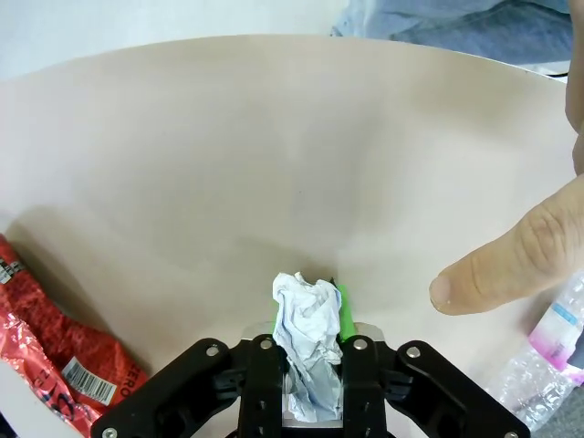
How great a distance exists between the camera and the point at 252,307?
0.15 metres

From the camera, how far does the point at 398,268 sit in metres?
0.15

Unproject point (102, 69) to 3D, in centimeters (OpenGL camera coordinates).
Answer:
(-8.3, 6.6, -11.5)

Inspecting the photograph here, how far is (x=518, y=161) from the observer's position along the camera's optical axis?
0.14 metres

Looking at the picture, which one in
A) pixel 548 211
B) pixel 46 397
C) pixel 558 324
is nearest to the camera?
pixel 548 211

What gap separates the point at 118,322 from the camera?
0.15 metres

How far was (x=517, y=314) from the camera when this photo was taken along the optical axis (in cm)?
17.0

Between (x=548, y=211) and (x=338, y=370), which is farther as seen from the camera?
(x=338, y=370)

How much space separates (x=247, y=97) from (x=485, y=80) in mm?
108

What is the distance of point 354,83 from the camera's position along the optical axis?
0.410ft

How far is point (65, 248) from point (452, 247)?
193mm

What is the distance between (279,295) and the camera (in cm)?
12.7

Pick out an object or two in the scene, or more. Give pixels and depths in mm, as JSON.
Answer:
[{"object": "crumpled white paper wad", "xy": [307, 340], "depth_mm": 116}, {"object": "crushed red can", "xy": [55, 360], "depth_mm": 114}]

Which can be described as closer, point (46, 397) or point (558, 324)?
point (46, 397)

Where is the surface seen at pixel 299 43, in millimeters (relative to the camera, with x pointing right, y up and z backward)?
(2, 71, -119)

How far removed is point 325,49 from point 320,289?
0.316 feet

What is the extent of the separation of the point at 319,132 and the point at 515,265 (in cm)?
8.8

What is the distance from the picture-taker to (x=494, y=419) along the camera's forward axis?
0.07 meters
